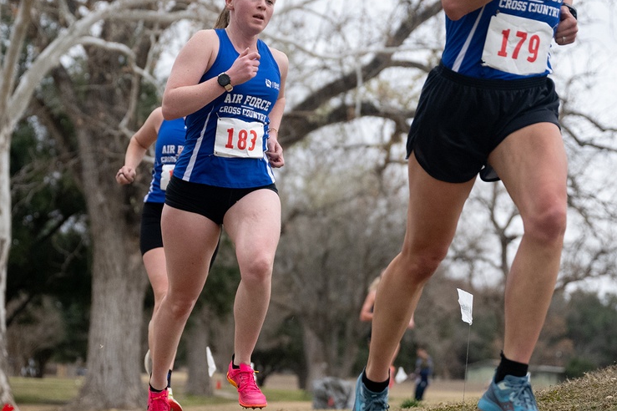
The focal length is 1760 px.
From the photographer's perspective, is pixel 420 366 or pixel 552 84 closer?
pixel 552 84

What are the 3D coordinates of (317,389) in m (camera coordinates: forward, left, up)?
(35.86, -0.19, -3.75)

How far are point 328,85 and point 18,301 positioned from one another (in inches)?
1695

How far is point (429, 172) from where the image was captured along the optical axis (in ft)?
22.0

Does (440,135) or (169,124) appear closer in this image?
(440,135)

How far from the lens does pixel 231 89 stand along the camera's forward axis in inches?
353

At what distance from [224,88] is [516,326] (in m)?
2.55

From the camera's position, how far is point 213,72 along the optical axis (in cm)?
919

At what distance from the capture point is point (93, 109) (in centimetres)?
3468

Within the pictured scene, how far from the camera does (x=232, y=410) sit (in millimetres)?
29370

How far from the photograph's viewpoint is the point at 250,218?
351 inches

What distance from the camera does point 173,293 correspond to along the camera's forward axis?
9.49 metres

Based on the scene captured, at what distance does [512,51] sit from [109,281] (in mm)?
27057

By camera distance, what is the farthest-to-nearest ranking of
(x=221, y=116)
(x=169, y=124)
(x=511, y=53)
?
1. (x=169, y=124)
2. (x=221, y=116)
3. (x=511, y=53)

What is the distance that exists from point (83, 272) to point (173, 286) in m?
45.3

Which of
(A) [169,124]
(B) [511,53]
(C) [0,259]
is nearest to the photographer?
(B) [511,53]

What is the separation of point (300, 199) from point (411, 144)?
192 feet

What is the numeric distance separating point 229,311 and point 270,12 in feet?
150

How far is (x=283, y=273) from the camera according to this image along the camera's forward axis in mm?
77128

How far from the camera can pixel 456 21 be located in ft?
22.3

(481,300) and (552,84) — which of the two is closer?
(552,84)

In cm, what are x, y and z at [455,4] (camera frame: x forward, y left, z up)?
(654, -55, 75)

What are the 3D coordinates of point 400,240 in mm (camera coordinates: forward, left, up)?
(75015, -3916, -1477)
